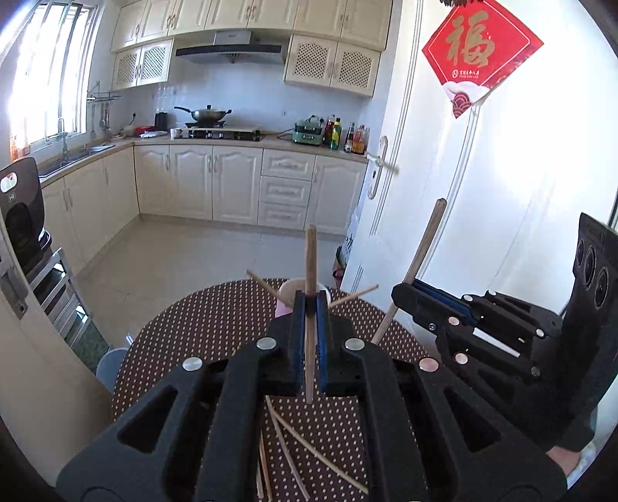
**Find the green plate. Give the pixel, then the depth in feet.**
I can't answer that: there isn't a green plate in the photo.

